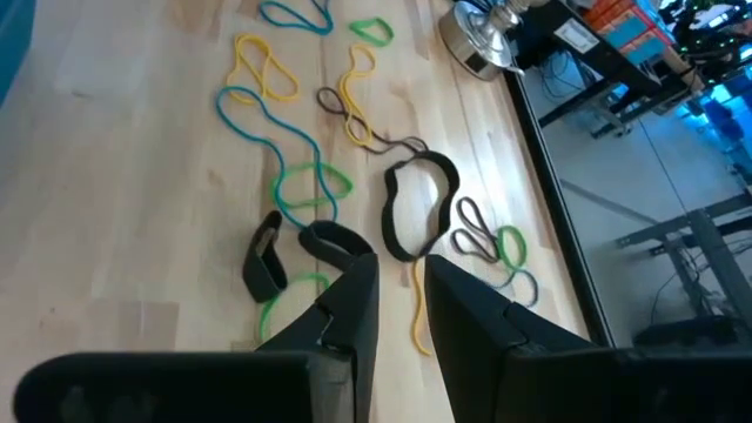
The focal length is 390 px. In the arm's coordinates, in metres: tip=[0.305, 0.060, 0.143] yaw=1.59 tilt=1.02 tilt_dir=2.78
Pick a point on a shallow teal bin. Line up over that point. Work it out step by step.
Shallow teal bin: at (21, 25)
Where the gripper would land: (250, 364)
Offset right in the picture ≈ -0.158 m
Offset up in the picture ≈ 0.145 m
Picture right, in the arm's axes = (cos(yaw), sin(yaw)) = (cos(1.59), sin(1.59)) = (-0.019, 1.000)
Picture up, in the arm's axes = (-sin(yaw), cos(yaw)) = (-1.000, -0.019)
Move = offset right * picture right + offset up * picture up = -0.158 * (-0.019, 1.000) + 0.145 * (-1.000, -0.019) = (-0.142, -0.161) m
Target = tip + move = (0.305, 0.060) + (-0.142, -0.161) = (0.163, -0.101) m
Length of the move = sqrt((-0.142)^2 + (-0.161)^2) = 0.215 m
Lined up already (within 0.02 m)? 0.215 >= 0.02, so no
